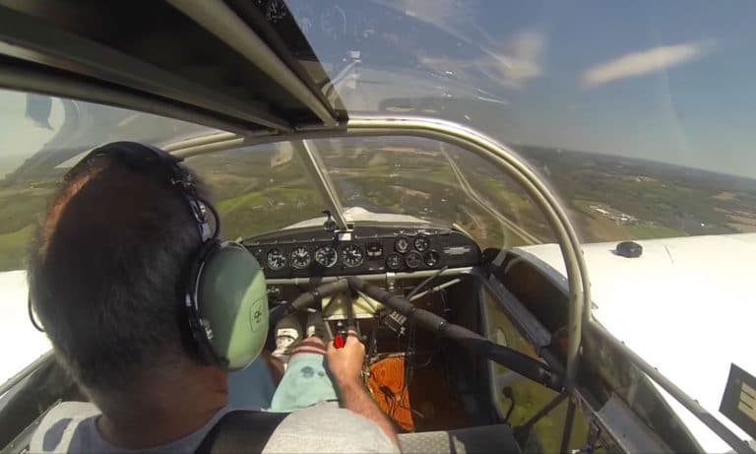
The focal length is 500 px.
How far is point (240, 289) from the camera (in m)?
0.440
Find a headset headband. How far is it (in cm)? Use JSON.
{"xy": [160, 172], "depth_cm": 41.4}
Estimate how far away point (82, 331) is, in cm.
36.7
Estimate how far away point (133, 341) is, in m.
0.372
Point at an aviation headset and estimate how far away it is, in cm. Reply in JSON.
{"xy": [209, 268], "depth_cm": 41.1}
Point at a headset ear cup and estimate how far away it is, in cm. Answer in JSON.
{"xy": [232, 305], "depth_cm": 43.0}
